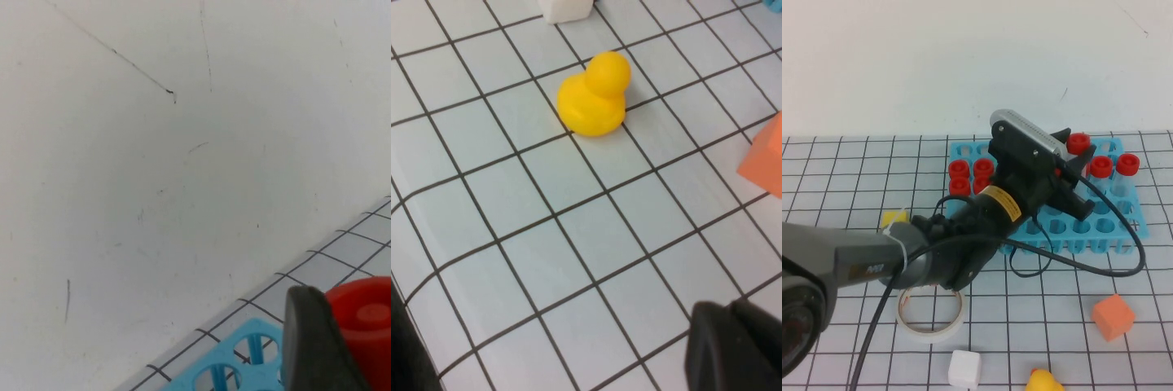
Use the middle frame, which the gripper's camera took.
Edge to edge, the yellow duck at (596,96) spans 5.3 cm.
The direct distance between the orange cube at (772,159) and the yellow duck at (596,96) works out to 14.4 cm.
